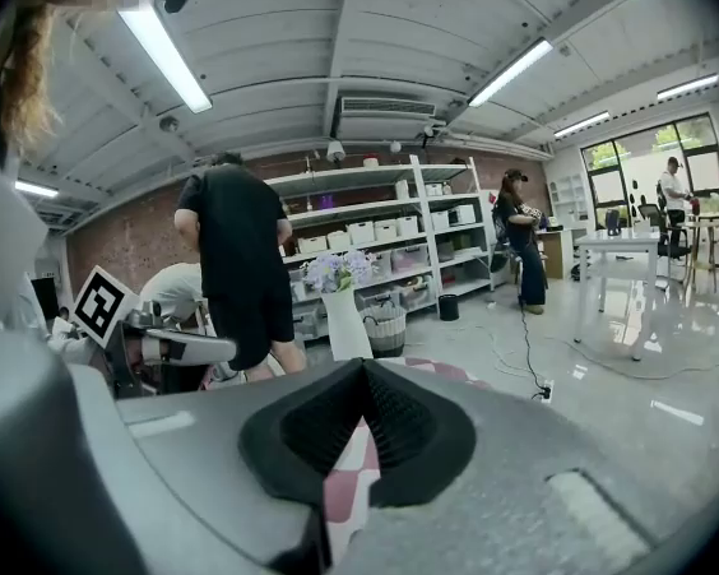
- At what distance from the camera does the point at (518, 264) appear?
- I'd say 248.1 centimetres.
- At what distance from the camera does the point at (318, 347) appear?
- I'd say 205.3 centimetres.
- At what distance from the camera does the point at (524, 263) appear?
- I'd say 160.0 centimetres.
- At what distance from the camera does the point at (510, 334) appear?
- I'd say 142.8 centimetres.
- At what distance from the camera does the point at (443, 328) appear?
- I'd say 190.0 centimetres.
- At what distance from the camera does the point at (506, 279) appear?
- I'd say 257.5 centimetres.
